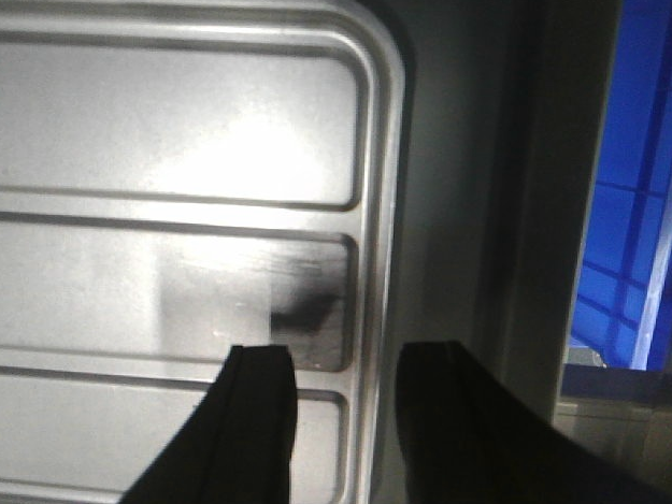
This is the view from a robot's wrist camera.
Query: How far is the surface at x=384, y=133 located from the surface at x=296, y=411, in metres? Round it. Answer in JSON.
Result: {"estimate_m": 0.07}
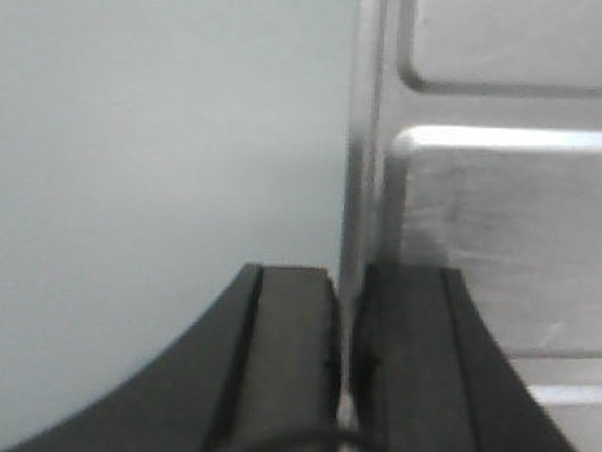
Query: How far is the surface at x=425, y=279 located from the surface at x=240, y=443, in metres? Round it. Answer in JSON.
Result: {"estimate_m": 0.04}
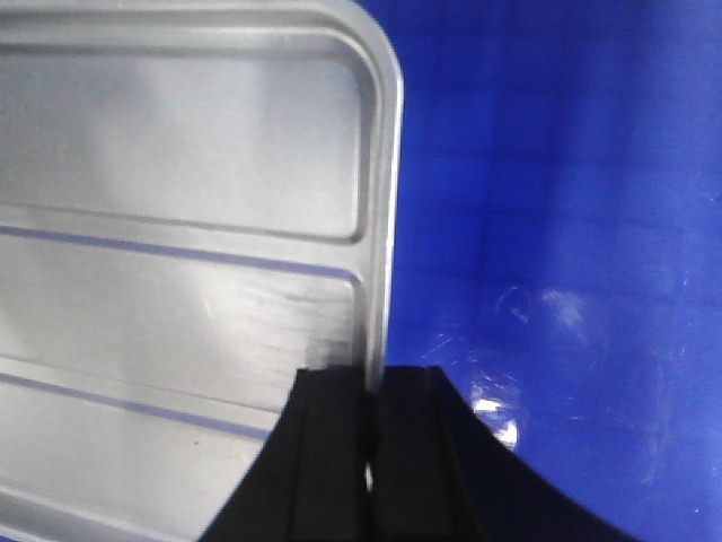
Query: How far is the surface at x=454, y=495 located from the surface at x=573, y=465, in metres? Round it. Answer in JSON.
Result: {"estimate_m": 0.22}
